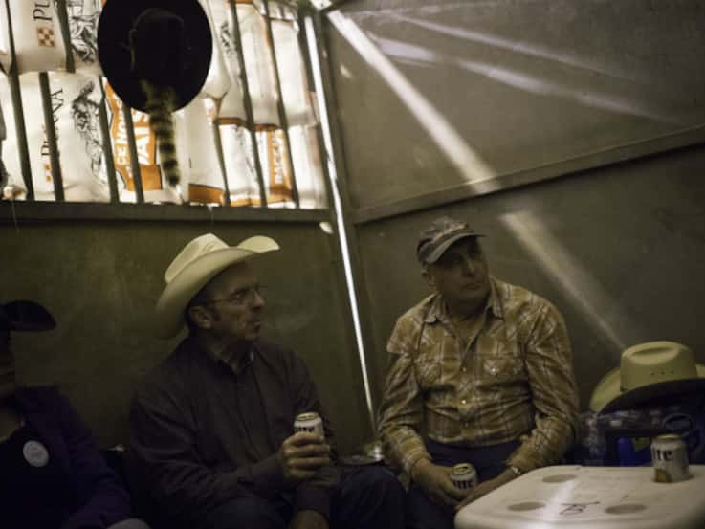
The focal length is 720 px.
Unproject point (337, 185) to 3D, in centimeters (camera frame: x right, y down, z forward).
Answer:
(-10, -54, 485)

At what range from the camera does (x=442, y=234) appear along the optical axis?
3311 mm

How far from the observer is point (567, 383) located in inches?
122

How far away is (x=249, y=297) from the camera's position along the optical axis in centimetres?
320

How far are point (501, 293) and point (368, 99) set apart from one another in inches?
77.2

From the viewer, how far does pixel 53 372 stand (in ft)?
10.1

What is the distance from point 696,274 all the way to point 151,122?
2.85m

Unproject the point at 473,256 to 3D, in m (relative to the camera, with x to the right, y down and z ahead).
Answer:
(0.56, -0.04, 3.31)

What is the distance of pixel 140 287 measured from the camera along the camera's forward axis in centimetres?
352

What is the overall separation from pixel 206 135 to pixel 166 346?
1175mm

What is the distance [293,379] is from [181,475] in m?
0.72

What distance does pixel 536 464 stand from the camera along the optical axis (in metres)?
2.96

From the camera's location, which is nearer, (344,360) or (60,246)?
(60,246)

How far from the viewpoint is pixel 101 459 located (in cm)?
281

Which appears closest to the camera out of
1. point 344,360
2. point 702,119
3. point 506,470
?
point 506,470

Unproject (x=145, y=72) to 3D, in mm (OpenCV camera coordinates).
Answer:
(-989, -920, 3436)

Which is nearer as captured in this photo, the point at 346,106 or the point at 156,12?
the point at 156,12

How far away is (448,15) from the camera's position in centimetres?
430

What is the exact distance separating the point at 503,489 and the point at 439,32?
2985 mm

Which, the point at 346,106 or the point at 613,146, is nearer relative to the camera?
the point at 613,146

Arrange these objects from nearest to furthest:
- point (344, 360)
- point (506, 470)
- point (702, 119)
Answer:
point (506, 470) < point (702, 119) < point (344, 360)

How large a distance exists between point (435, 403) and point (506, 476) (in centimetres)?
56

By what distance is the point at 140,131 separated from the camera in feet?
12.0
